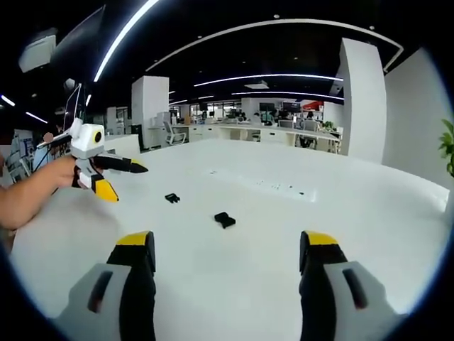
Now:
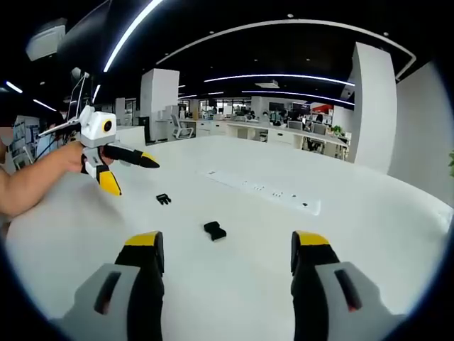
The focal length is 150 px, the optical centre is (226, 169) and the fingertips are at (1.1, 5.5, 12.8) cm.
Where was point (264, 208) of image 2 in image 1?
[266, 199]
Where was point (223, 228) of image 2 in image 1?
[232, 217]
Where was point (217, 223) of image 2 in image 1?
[226, 213]
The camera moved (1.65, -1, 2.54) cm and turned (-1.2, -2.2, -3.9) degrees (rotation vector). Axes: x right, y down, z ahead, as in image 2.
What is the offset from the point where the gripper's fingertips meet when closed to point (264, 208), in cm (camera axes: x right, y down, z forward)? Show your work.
Match in image 1: (266, 199)
Lens distortion: small
With the camera's turn undone = (266, 199) rotated by (1.2, 2.2, 3.9) degrees = (270, 199)
Parallax in y = 199 - 208 = -9 px, too small to triangulate
Estimated depth ≈ 23.8 cm
Right of the camera ≈ 6.4 cm
Down from the camera ≈ 6.4 cm
Offset = (right, down, depth) - fingertips = (6.4, 6.4, 23.8) - (1.1, 5.5, 12.8) = (5.3, 0.9, 11.0) cm
If I closed now, would that point be between the fingertips? no
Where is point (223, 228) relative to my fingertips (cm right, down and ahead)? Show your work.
Match in image 1: (232, 217)
Lens distortion: small
With the camera's turn undone = (232, 217) rotated by (1.2, 2.2, 3.9) degrees = (235, 214)
Parallax in y = 214 - 228 = -14 px
Pixels from centre = 214 - 169 = 45 px
Depth = (focal length · move down - pixels from centre · move ahead) / parallax = (150 · (-1) - 45 · 2.54) / (-14) = (-150 - 114.3) / (-14) = -264.3 / (-14) = 18.9 cm
Right of the camera ≈ -0.4 cm
Down from the camera ≈ 7.9 cm
Offset = (right, down, depth) - fingertips = (-0.4, 7.9, 18.9) - (1.1, 5.5, 12.8) = (-1.5, 2.4, 6.1) cm
If I closed now, would that point be between the fingertips? no
